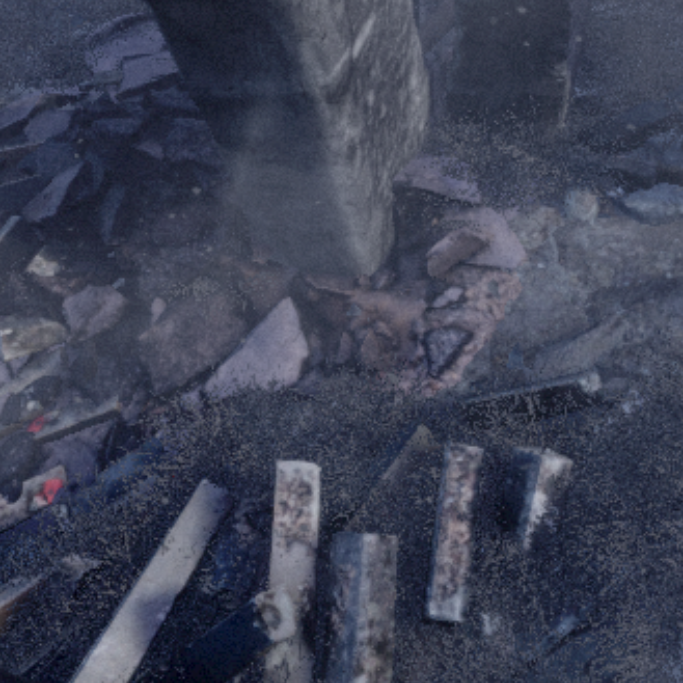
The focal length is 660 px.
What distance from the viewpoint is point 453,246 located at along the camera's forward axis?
441 centimetres

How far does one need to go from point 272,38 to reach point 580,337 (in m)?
2.40

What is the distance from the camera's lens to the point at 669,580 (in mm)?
2893

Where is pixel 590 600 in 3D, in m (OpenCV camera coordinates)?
(1.18, 1.23, 2.97)

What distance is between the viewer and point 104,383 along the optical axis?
14.8 ft

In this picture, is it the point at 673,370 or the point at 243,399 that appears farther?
the point at 243,399

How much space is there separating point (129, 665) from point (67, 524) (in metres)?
0.92

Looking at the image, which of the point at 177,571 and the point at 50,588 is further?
the point at 50,588

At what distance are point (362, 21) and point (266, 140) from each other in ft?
2.75

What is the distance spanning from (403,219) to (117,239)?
6.57ft

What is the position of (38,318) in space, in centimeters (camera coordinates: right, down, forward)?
(-208, -14, 491)

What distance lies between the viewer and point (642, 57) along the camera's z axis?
549 cm

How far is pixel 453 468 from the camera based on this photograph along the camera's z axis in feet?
10.8

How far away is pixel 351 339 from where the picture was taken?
4322 mm

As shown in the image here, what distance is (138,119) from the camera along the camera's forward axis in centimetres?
539

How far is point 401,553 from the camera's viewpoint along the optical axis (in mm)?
3162

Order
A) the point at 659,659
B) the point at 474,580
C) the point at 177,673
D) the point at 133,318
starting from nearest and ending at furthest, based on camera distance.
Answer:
1. the point at 659,659
2. the point at 177,673
3. the point at 474,580
4. the point at 133,318

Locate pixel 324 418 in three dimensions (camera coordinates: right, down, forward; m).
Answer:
(-0.08, 0.46, 3.93)

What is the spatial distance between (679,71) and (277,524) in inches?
181

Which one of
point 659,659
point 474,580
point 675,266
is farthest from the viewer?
point 675,266

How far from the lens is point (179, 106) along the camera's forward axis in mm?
5423

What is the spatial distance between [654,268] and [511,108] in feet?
5.36

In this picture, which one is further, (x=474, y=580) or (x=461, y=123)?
(x=461, y=123)
